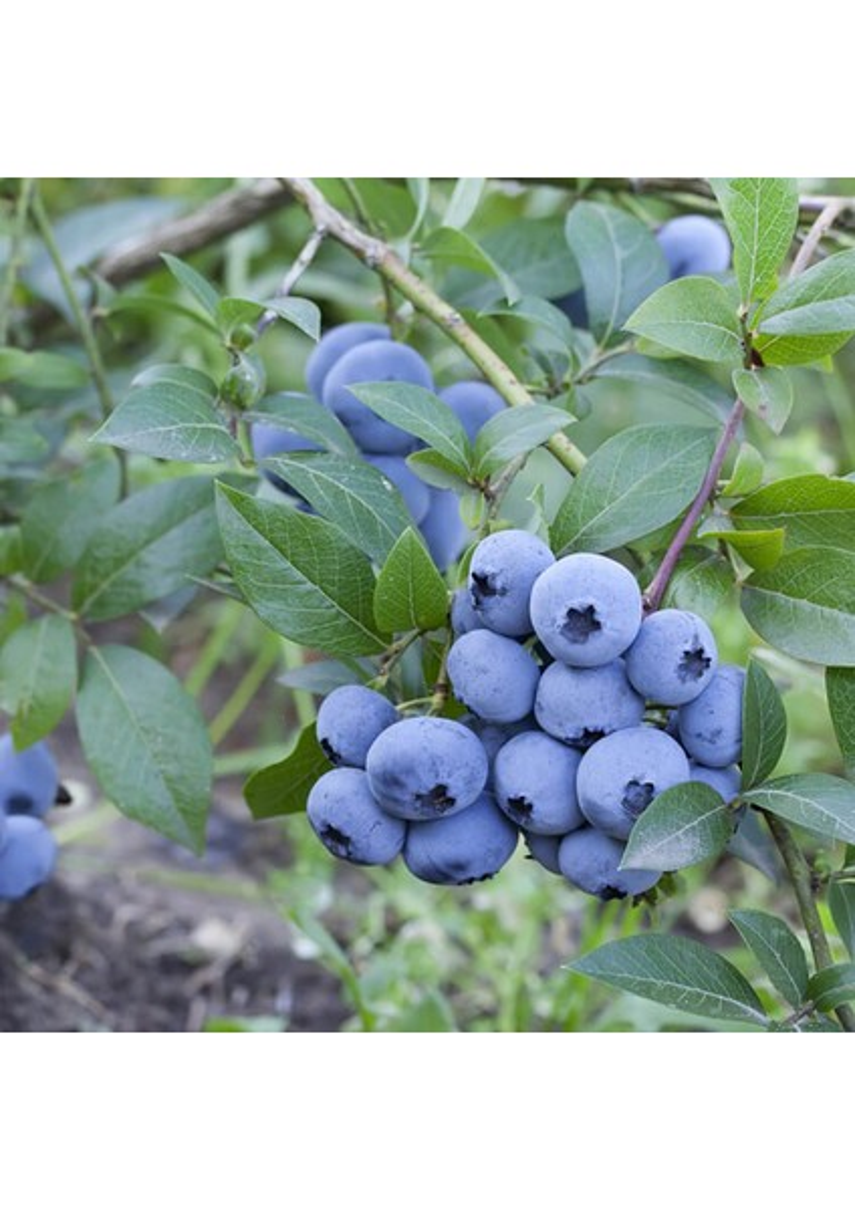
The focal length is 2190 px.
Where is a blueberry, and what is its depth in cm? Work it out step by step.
Pixel: (426, 767)
Endpoints: (368, 773), (486, 763)
Size in pixels = sqrt((486 - 368)**2 + (773 - 763)**2) = 118 px
True size ~ 1.6 cm
Distance = focal length * true size / size in pixels = 2190 * 1.6 / 118 = 29.7 cm
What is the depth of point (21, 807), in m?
0.41
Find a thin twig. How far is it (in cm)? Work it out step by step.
Pixel: (424, 303)
Endpoints: (283, 178), (581, 460)
Size in pixels = sqrt((581 - 283)**2 + (460 - 178)**2) = 410 px
True size ~ 6.9 cm
Distance = focal length * true size / size in pixels = 2190 * 6.9 / 410 = 36.9 cm
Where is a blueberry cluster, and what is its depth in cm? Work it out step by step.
Pixel: (535, 729)
Endpoints: (317, 829), (712, 644)
Size in pixels = sqrt((712 - 317)**2 + (829 - 644)**2) = 436 px
True size ~ 5.8 cm
Distance = focal length * true size / size in pixels = 2190 * 5.8 / 436 = 29.1 cm
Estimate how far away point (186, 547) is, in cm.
39.6
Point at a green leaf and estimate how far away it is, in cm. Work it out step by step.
Pixel: (146, 743)
Endpoints: (101, 648), (198, 852)
Size in pixels = sqrt((198 - 101)**2 + (852 - 648)**2) = 226 px
True size ~ 4.0 cm
Distance = focal length * true size / size in pixels = 2190 * 4.0 / 226 = 38.8 cm
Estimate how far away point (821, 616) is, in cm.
30.9
